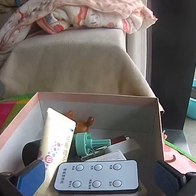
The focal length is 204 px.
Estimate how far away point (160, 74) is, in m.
0.930
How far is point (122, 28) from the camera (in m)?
0.463
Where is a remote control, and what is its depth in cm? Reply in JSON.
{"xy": [96, 177], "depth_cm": 19.4}
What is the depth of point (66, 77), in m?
0.418
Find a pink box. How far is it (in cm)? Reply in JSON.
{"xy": [2, 145], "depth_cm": 22.8}
